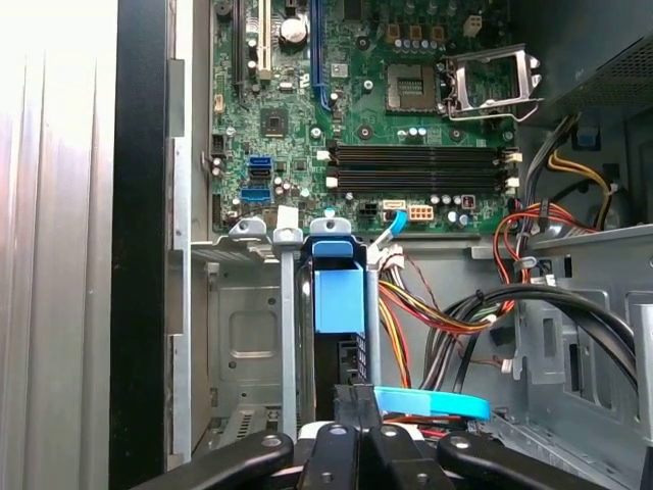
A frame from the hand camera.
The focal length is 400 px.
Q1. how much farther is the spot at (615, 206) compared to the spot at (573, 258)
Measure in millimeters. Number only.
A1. 69

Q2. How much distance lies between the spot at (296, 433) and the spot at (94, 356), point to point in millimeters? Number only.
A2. 221

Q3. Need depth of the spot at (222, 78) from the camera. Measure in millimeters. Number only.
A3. 317

